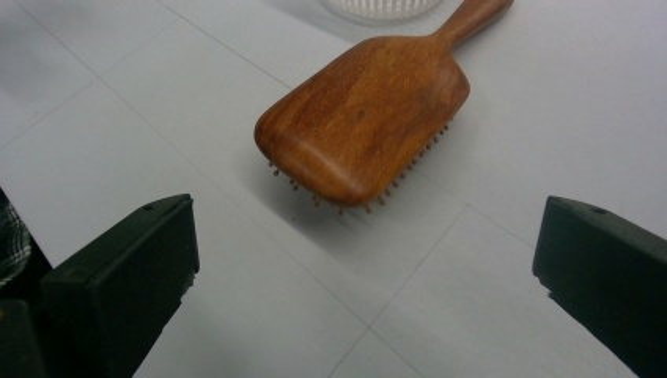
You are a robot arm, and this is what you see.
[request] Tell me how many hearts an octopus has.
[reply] An octopus has three hearts.
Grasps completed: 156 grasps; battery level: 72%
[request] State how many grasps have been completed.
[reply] 156 grasps
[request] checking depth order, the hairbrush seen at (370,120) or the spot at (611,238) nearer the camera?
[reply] spot at (611,238)
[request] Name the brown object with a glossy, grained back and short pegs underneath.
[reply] A wooden paddle hairbrush
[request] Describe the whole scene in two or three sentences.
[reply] A wooden paddle brush lies bristles-down on a pale surface marked with thin lines. Part of a clear, ridged round item shows at the top edge, and a bit of dark checked fabric is at the left edge. Two dark gripper fingers reach in from the left and right.
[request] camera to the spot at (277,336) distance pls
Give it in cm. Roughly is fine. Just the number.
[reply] 19
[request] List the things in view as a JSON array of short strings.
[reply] ["wooden hairbrush", "clear ridged round item", "dark checked fabric", "pale surface with thin lines", "two dark gripper fingers"]
